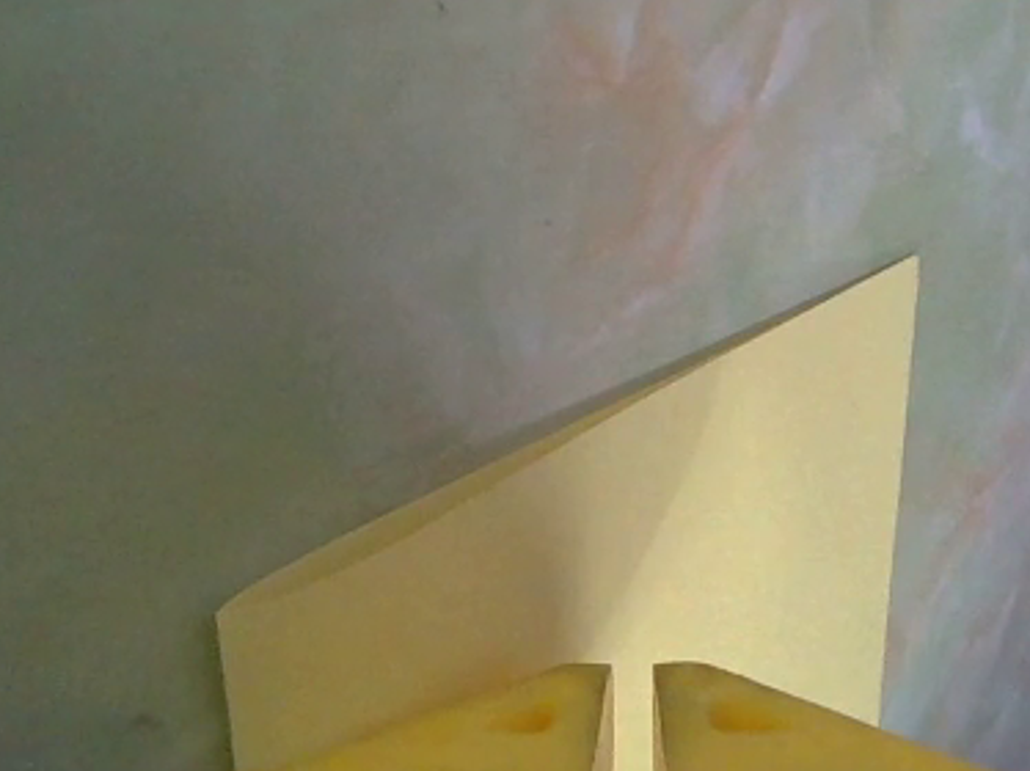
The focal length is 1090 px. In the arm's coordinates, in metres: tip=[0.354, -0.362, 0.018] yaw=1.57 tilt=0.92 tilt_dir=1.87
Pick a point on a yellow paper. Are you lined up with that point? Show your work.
Yellow paper: at (706, 519)
Where the gripper would land if it went straight down: (584, 627)
Gap right in the picture ≈ 0.019 m
Gap up in the picture ≈ 0.004 m
Picture right, in the arm's axes = (cos(yaw), sin(yaw)) = (cos(1.57), sin(1.57)) = (0.001, 1.000)
Picture up, in the arm's axes = (-sin(yaw), cos(yaw)) = (-1.000, 0.001)
Move = gap right * picture right + gap up * picture up = 0.019 * (0.001, 1.000) + 0.004 * (-1.000, 0.001) = (-0.004, 0.019) m
New position = tip + move = (0.354, -0.362) + (-0.004, 0.019) = (0.350, -0.343) m
Length of the move = sqrt((-0.004)^2 + 0.019^2) = 0.019 m
Lined up (within 0.02 m)? 0.019 < 0.02, so yes
